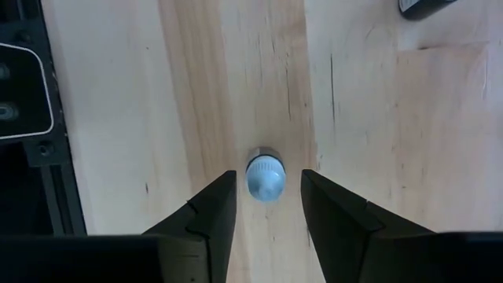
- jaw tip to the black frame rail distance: 123 mm
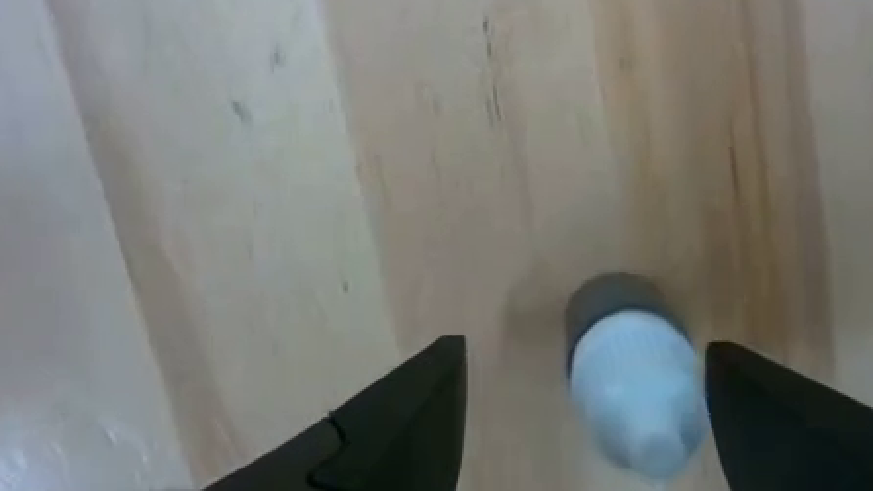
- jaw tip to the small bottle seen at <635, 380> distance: 23 mm
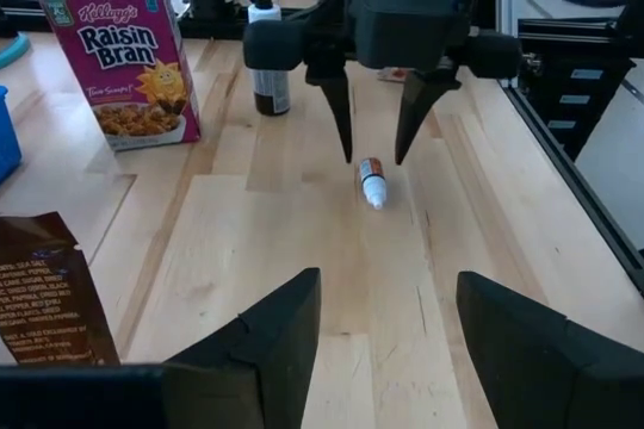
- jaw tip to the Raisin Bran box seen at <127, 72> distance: 284 mm
